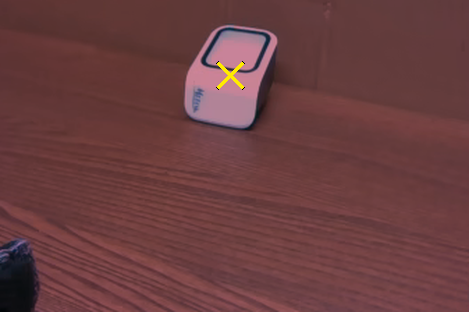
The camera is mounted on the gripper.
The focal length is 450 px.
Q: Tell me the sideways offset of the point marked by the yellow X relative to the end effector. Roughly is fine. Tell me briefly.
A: From here, 3cm to the left.
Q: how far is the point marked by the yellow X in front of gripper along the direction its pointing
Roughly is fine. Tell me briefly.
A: 42cm from the fingertips.
